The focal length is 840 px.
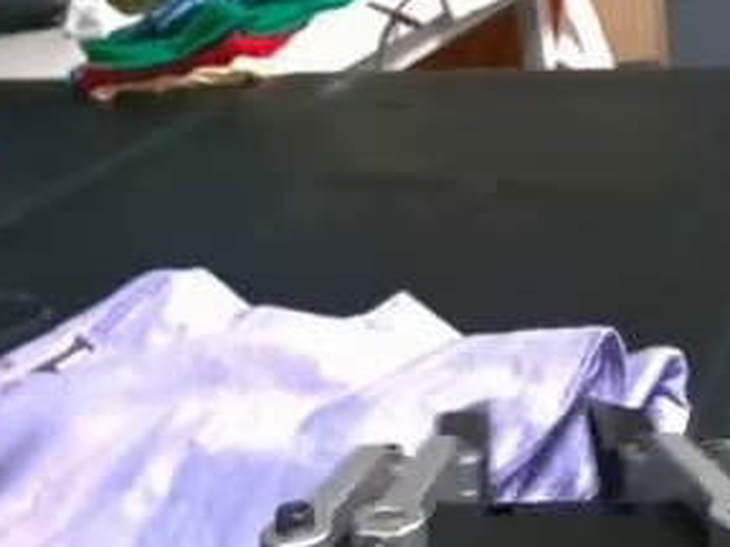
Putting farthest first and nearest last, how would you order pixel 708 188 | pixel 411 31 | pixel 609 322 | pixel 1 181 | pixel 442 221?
pixel 411 31 → pixel 1 181 → pixel 442 221 → pixel 708 188 → pixel 609 322

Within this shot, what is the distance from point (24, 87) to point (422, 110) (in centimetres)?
63.9

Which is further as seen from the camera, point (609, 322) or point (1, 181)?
point (1, 181)

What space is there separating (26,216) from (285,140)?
0.640 ft

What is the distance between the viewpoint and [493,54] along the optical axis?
132.7 centimetres

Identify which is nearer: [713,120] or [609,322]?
[609,322]

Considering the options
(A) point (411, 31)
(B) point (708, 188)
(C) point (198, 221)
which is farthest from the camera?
(A) point (411, 31)

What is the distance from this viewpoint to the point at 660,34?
260.7 cm

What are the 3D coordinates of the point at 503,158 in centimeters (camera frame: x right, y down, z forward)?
(8.6, -7.2, 50.9)

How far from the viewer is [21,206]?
0.685m

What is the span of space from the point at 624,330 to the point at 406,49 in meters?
0.694

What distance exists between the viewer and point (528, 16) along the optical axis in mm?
1202

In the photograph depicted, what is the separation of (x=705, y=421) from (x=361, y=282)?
0.654 ft

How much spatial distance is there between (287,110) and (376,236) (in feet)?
0.919

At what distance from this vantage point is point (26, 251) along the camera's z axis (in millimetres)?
595

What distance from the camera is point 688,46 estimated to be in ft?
9.640

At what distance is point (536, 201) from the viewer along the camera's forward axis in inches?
17.58

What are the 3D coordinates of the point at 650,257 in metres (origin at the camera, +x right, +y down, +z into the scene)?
(0.131, -0.007, 0.367)

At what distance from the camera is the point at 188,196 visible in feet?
1.970

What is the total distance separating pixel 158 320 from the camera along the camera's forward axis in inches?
14.33

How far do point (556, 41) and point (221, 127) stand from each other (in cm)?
69.4

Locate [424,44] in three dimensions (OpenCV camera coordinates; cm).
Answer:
(7.3, -27.4, 98.6)

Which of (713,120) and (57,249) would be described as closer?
(713,120)
